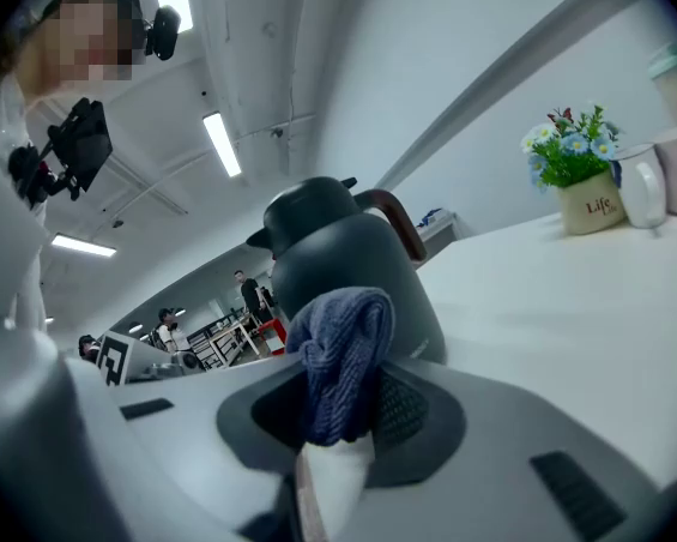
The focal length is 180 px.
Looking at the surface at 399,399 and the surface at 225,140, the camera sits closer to the surface at 399,399.
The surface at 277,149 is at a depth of 3.07 m.
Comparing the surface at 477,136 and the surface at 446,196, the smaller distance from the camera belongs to the surface at 477,136.
